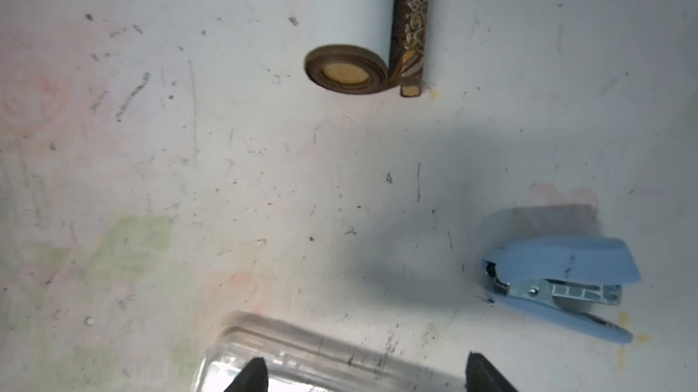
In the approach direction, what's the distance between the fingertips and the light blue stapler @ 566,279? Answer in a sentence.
The forward offset of the light blue stapler @ 566,279 from the gripper's fingertips along the gripper's axis is 3 centimetres.
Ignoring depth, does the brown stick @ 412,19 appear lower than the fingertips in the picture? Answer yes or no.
No.
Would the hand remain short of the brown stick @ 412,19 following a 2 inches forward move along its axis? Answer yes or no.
yes
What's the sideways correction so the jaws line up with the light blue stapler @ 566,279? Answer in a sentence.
Laterally, the light blue stapler @ 566,279 lies away from the gripper tips by 9 centimetres right.
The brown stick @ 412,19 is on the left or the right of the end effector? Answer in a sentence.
In this image, the brown stick @ 412,19 sits on the gripper's right.
